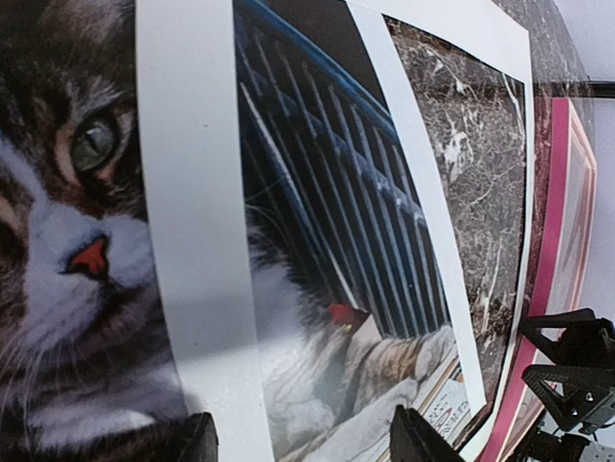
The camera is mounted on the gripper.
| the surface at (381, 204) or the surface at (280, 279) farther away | The surface at (381, 204) |
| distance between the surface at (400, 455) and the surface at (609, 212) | 85.1 centimetres |
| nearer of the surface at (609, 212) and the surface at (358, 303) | The surface at (358, 303) |
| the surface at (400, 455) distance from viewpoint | 8.6 centimetres |
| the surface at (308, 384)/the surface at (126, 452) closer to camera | The surface at (126, 452) |
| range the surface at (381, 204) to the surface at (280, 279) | 4.8 centimetres |
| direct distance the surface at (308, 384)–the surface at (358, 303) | 3.3 centimetres |
